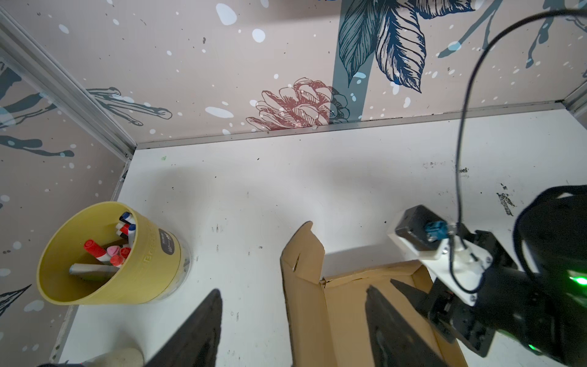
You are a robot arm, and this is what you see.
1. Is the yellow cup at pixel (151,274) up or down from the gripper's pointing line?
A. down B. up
A.
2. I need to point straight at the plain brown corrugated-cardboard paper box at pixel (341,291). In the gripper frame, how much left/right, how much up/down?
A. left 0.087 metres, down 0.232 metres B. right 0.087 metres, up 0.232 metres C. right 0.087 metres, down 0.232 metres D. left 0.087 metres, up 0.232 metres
C.
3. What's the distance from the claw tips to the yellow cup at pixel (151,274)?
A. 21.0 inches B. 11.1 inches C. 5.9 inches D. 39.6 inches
B.
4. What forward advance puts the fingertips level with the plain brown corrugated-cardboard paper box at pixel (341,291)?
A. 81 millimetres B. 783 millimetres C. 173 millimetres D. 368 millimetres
C.
